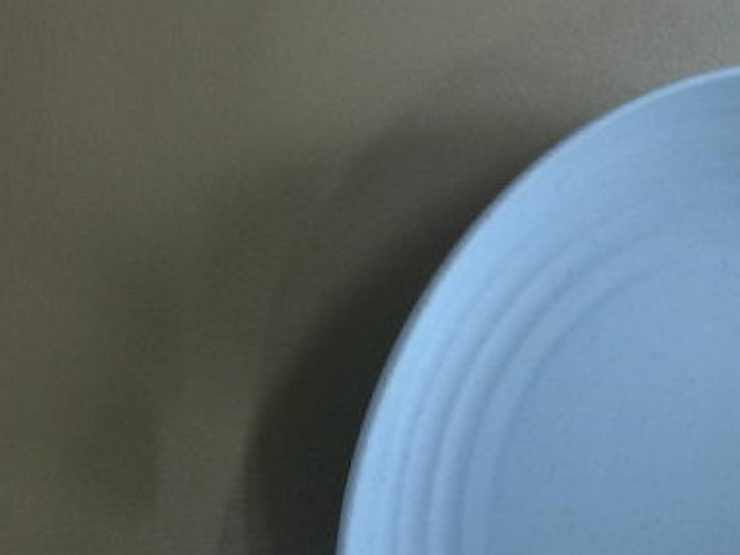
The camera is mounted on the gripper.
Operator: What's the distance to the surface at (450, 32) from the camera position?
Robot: 0.221 m.
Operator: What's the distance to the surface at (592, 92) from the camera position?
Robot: 0.235 m.
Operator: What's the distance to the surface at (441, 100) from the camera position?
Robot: 0.221 m.
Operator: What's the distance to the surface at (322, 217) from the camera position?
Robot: 0.213 m.
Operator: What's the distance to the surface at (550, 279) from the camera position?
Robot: 0.219 m.
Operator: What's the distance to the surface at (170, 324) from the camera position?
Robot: 0.204 m.
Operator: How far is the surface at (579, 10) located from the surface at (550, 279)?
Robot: 0.072 m.
